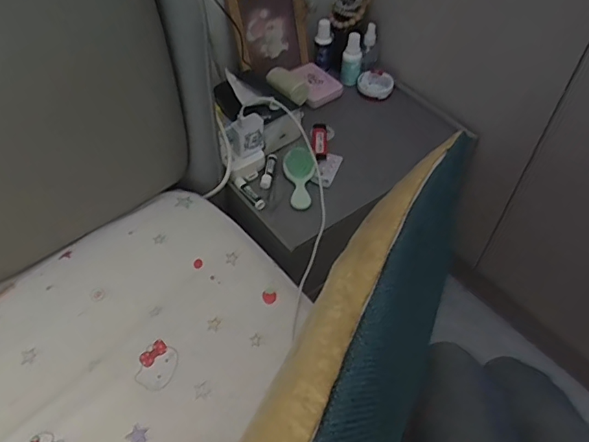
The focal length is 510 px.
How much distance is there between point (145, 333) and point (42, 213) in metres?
0.22

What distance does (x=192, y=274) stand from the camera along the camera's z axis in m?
0.68

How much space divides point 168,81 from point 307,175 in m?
0.28

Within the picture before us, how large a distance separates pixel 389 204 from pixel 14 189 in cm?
48.5

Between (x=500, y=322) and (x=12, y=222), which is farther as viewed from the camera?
(x=500, y=322)

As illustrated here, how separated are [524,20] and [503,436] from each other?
0.48m

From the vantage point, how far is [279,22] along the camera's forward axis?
935 mm

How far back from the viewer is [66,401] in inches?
22.83

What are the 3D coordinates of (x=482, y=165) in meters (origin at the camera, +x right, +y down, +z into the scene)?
(0.367, -0.108, 1.001)

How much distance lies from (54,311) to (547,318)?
0.89m

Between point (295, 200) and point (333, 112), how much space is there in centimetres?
24.5

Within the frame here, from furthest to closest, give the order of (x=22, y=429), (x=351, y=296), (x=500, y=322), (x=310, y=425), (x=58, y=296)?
(x=500, y=322), (x=58, y=296), (x=22, y=429), (x=351, y=296), (x=310, y=425)

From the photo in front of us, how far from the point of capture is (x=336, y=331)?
0.33m

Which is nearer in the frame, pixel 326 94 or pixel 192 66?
pixel 192 66

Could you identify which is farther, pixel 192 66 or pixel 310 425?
pixel 192 66

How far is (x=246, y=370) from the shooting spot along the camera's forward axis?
60.8 centimetres

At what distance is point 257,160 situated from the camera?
2.781ft

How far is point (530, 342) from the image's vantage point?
1084 mm

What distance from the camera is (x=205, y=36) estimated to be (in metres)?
0.60

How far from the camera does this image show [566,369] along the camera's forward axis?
1034 mm

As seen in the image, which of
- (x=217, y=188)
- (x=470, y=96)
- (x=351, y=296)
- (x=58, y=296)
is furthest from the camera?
(x=470, y=96)

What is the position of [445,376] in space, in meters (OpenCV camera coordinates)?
(0.158, 0.163, 0.538)

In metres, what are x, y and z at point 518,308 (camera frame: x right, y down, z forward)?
(0.465, 0.182, 1.063)
